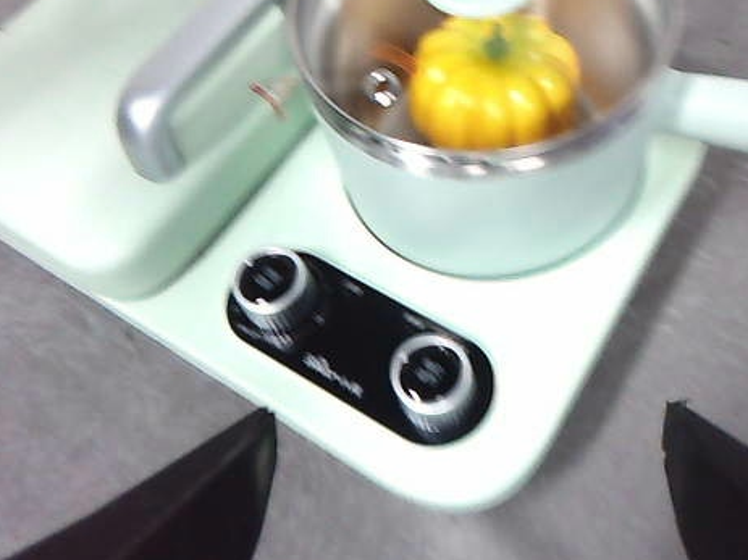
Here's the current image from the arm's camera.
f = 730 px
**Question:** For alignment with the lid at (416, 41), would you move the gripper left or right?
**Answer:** Left

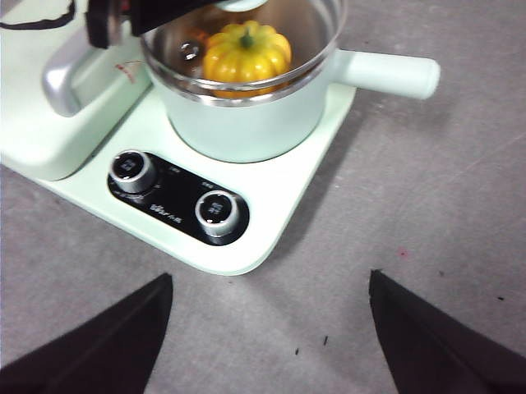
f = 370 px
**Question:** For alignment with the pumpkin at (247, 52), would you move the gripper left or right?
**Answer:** Left

